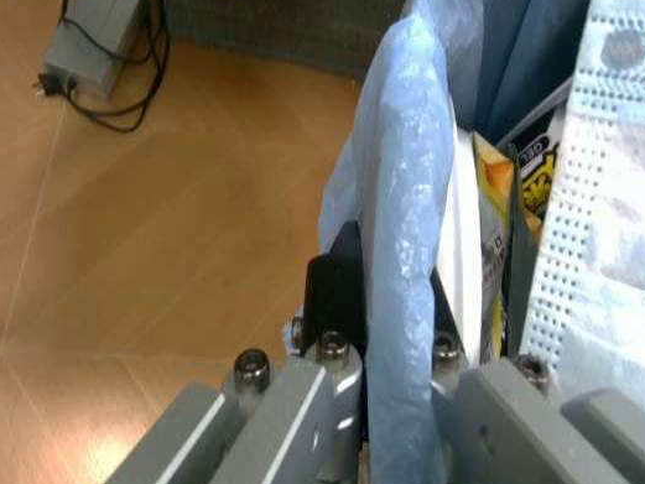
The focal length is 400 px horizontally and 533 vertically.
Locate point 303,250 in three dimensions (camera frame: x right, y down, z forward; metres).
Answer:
(-0.040, 0.014, 0.882)

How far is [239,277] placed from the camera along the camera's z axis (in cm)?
83.7

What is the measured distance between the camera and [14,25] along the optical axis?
0.92 metres

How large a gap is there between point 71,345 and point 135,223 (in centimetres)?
20.8

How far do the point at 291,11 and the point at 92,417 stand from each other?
0.76 m

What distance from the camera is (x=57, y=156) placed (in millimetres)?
836

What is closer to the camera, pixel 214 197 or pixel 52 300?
pixel 52 300

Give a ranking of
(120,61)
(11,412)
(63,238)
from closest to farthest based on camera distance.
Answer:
(11,412)
(63,238)
(120,61)

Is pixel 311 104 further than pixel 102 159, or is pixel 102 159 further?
pixel 311 104

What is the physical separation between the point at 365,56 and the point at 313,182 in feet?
0.94

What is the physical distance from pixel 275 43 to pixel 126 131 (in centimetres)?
38.2

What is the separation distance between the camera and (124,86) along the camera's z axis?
0.92 metres

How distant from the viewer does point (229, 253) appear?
2.785ft

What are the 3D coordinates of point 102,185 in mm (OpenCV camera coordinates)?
(-455, -88, 836)

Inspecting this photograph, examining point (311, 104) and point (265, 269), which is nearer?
point (265, 269)

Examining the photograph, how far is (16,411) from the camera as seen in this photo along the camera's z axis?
68.0cm

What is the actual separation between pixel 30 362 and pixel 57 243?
0.17m

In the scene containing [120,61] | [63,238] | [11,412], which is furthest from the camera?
[120,61]

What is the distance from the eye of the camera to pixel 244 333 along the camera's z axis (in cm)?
80.2

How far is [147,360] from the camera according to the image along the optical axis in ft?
2.46

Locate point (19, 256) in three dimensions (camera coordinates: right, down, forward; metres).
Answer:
(-0.566, 0.021, 0.757)

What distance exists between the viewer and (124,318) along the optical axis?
0.76m

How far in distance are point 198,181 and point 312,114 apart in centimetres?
30.6
